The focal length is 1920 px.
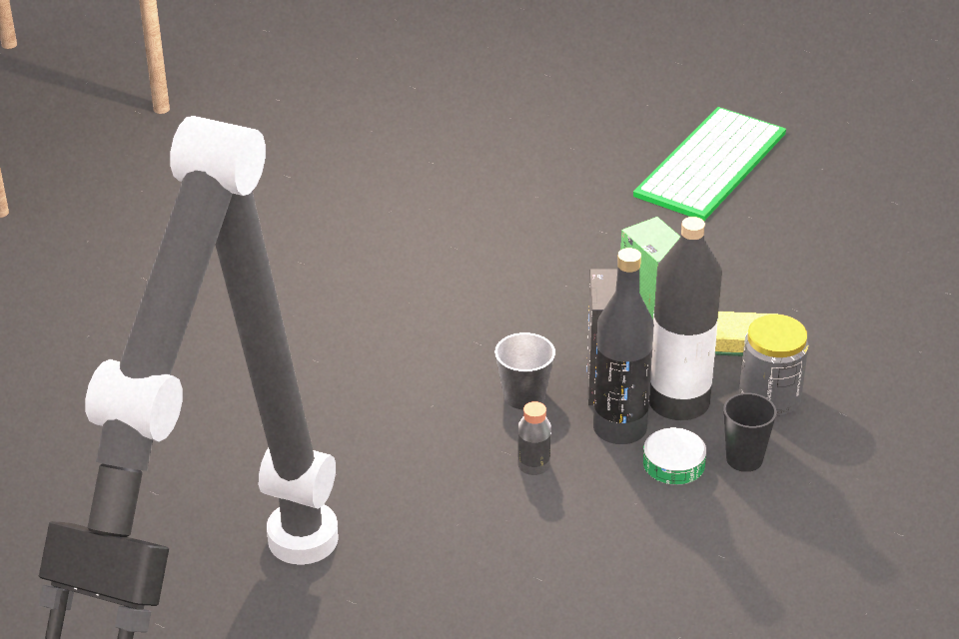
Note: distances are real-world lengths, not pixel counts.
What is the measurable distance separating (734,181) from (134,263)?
0.978 meters

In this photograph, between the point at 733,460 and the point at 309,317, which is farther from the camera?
the point at 309,317

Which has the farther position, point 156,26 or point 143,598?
point 156,26

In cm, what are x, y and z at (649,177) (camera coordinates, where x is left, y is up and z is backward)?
(-28.0, 23.4, -314.9)

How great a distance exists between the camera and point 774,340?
2645 mm

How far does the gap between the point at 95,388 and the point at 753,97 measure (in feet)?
5.585

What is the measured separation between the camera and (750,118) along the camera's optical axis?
328.6 centimetres

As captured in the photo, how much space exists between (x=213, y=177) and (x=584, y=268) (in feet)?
3.564

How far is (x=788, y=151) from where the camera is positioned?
127.23 inches

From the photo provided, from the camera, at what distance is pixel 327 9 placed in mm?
3614

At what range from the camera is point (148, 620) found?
1.957m

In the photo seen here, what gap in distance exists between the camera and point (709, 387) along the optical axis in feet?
8.840

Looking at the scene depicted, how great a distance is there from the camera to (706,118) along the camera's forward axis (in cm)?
329.0

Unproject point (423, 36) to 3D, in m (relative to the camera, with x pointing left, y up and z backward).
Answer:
(0.104, 0.522, -3.534)

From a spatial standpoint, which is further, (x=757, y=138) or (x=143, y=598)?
(x=757, y=138)

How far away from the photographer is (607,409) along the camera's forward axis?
2.632m

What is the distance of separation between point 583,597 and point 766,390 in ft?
1.434

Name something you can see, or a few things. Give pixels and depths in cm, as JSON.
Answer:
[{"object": "bottle", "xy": [623, 358], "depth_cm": 256.7}]
